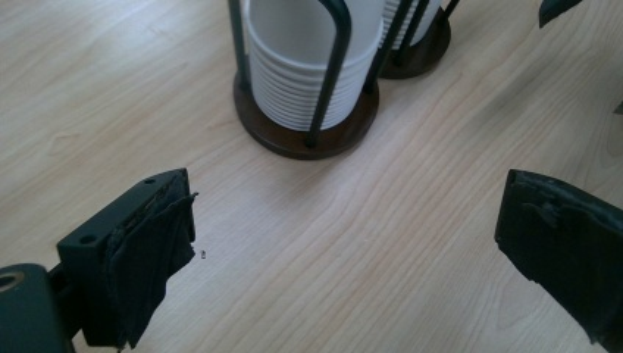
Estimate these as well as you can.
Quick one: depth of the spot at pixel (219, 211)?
About 20.5 cm from the camera.
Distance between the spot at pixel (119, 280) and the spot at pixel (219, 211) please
Looks like 14.4 cm.
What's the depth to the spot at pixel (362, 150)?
23.1 cm.
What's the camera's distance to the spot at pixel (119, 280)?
Looks like 6.2 cm.
